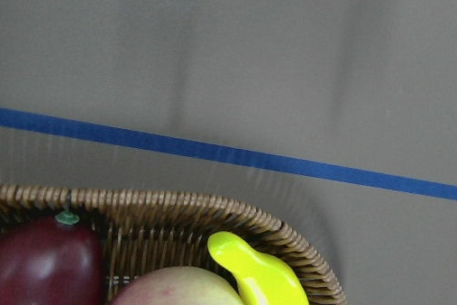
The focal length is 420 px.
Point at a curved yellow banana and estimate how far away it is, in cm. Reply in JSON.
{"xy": [272, 292], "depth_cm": 21.2}
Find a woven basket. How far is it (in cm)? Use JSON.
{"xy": [150, 231], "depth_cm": 24.0}
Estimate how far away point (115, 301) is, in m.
0.197
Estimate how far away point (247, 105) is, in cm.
24.8
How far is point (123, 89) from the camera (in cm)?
23.2
